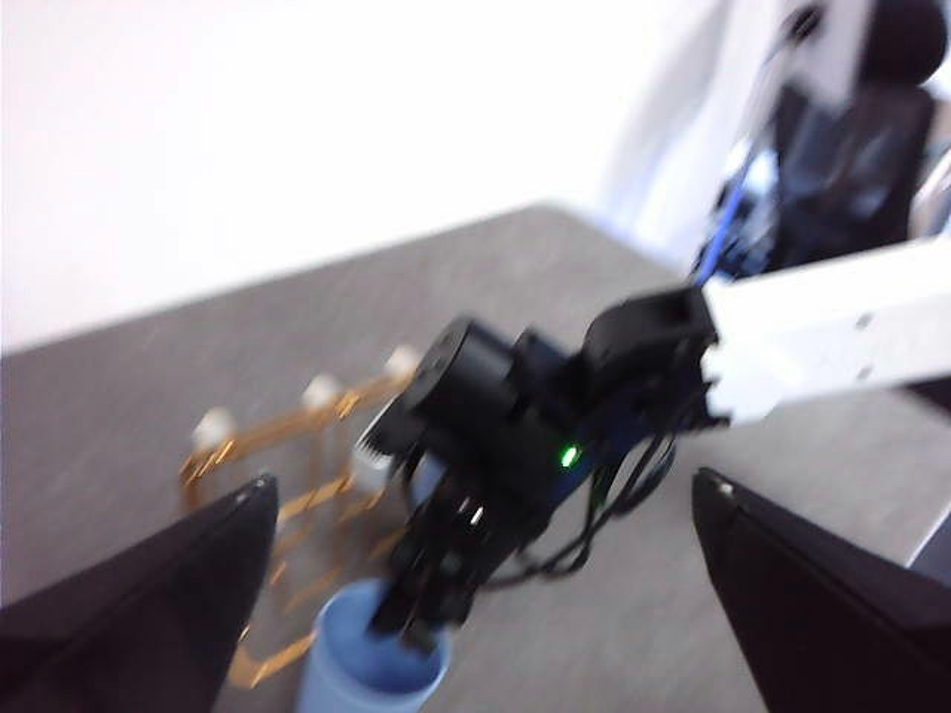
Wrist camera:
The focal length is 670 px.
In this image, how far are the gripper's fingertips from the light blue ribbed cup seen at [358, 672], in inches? 15.4 in.
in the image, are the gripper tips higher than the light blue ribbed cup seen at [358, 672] Yes.
